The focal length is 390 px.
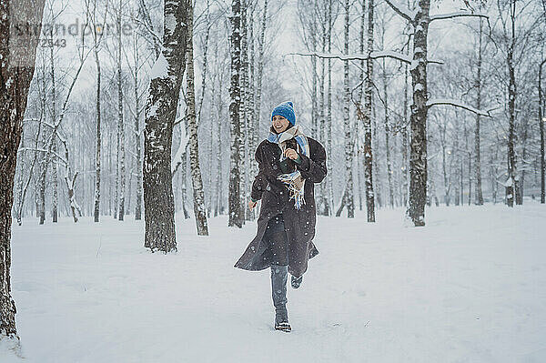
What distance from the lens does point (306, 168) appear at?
3.37 metres

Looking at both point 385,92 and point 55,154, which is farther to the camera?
point 385,92

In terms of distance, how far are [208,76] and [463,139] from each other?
25.0 meters

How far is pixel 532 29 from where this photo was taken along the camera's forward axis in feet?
59.7

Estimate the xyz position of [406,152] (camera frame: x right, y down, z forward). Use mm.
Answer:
(8417, -1839, 24391)

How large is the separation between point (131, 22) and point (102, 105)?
1426cm

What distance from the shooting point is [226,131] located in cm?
3497

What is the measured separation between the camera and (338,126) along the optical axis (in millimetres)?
35594

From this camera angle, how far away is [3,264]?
2.38m

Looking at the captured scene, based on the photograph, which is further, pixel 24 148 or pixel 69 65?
pixel 69 65

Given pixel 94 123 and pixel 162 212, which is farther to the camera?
pixel 94 123

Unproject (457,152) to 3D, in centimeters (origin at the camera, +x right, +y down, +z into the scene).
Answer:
(1851, -293, 3881)

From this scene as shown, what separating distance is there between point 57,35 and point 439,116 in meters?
28.6

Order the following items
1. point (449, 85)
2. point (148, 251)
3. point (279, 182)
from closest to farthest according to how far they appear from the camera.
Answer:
point (279, 182) < point (148, 251) < point (449, 85)

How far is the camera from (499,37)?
782 inches

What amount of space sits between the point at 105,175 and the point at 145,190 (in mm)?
47431

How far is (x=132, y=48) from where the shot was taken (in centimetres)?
2178

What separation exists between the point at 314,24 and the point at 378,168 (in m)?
14.7

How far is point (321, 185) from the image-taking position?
23156 mm

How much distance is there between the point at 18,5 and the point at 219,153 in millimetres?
23789

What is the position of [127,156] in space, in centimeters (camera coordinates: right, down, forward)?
(-1708, -300, 4547)

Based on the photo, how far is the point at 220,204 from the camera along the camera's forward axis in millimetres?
31500

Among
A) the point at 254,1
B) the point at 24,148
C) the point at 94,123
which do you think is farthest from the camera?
the point at 94,123
